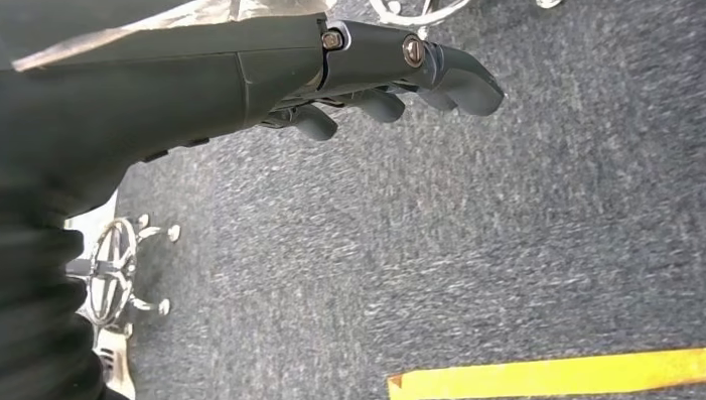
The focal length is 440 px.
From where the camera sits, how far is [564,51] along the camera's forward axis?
0.66 metres

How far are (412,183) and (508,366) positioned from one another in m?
0.34

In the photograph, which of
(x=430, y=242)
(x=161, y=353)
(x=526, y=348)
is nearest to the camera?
(x=526, y=348)

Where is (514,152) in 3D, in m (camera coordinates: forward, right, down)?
(0.676, 0.252, -0.074)

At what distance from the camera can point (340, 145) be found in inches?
36.60

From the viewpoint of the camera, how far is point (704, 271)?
19.05 inches

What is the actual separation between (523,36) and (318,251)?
0.55 metres

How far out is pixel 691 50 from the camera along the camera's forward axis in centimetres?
54.9

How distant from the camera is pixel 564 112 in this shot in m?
0.64

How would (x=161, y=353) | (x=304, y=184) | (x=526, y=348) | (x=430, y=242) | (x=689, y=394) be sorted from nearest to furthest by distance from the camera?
(x=689, y=394) < (x=526, y=348) < (x=430, y=242) < (x=304, y=184) < (x=161, y=353)

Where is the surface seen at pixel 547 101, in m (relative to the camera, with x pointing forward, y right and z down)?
(0.660, 0.298, -0.151)

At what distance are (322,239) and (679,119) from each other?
63.3 cm

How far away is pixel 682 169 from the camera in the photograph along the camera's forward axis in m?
0.52

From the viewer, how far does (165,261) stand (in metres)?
1.29

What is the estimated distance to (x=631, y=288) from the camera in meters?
0.53

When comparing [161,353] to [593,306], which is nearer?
[593,306]

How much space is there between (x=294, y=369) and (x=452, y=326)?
1.222 ft

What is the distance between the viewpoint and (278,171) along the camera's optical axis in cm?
105.1

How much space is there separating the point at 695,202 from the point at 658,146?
84 millimetres

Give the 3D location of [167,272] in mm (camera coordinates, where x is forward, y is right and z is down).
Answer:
(1271, -533, 210)

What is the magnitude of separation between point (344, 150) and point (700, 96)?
598mm

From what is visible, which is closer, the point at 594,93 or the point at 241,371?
the point at 594,93

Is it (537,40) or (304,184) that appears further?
(304,184)
